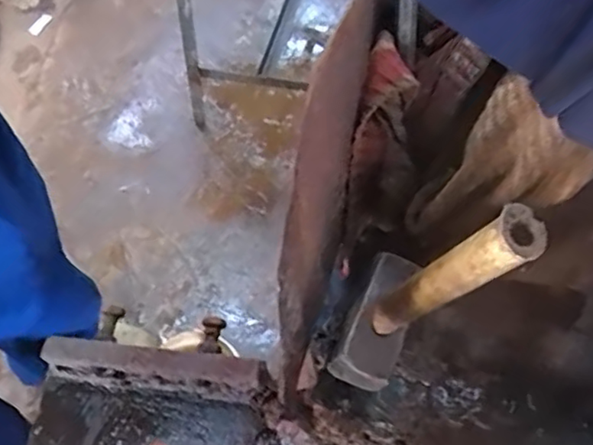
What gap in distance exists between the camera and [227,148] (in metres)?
1.474

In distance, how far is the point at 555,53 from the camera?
0.179m

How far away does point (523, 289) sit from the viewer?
475mm

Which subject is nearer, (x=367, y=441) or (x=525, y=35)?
(x=525, y=35)

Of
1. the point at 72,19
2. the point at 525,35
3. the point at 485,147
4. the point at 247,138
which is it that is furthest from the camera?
the point at 72,19

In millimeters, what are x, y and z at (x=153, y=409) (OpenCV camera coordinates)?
(-108, 141, 452)

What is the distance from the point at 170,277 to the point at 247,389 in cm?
86.7

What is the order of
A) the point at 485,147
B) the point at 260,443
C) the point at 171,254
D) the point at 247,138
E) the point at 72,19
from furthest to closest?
the point at 72,19 → the point at 247,138 → the point at 171,254 → the point at 260,443 → the point at 485,147

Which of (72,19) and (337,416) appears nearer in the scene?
(337,416)

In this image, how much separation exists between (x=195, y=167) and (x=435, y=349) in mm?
1054

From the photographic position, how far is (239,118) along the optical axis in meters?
1.511

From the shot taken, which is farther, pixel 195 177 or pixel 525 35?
pixel 195 177

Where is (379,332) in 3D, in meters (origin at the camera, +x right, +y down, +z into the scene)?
(0.060, 0.080, 0.437)

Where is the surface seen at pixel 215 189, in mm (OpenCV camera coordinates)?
(-189, -78, 1406)

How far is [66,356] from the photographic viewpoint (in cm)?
44.1

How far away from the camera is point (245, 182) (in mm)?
1411

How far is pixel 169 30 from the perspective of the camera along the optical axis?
1.722m

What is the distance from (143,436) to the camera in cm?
44.4

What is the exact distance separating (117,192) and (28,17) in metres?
0.666

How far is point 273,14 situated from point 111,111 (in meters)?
0.547

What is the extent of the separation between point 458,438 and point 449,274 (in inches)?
7.56

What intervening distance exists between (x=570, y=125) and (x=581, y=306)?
0.976ft

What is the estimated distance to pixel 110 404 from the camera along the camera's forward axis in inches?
17.95
